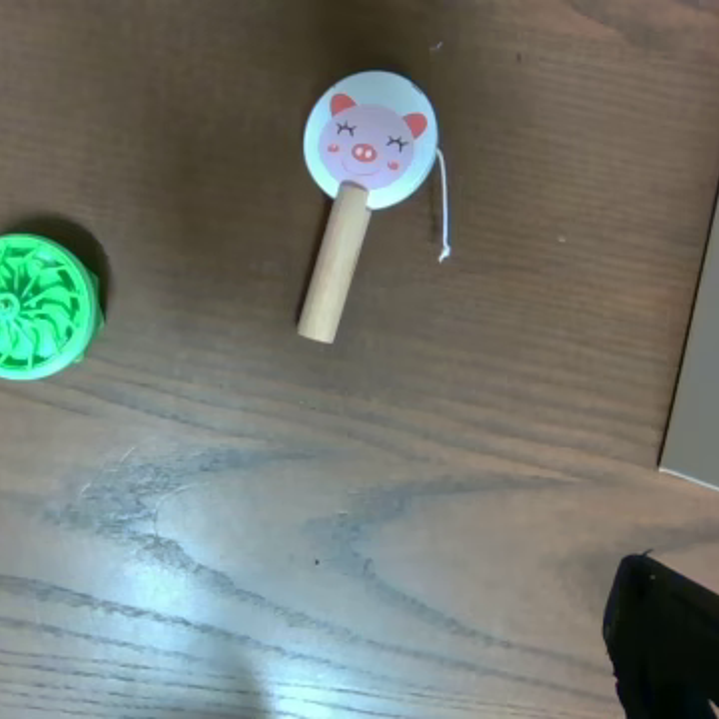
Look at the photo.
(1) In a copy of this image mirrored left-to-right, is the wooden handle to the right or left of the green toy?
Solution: Left
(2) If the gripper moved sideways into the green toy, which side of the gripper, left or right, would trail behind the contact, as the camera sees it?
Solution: Right
